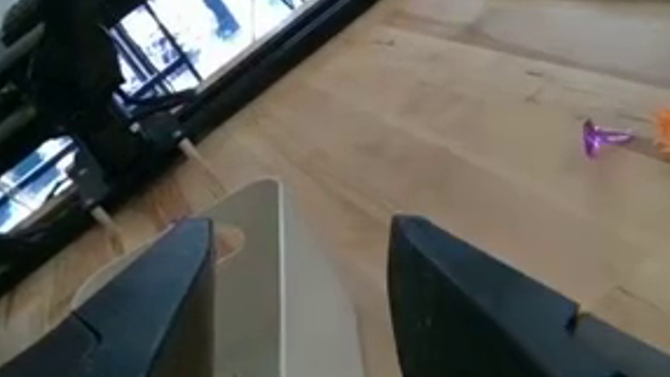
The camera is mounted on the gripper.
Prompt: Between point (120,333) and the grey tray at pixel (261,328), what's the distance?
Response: They're about 36.5 centimetres apart.

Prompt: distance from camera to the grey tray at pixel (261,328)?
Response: That's 42.7 centimetres.

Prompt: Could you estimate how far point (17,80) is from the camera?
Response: 113.4 centimetres or so.

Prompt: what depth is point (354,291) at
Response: Maybe 42.3 centimetres.

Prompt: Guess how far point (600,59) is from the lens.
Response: I'd estimate 46.7 centimetres.

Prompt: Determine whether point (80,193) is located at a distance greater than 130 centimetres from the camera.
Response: No.

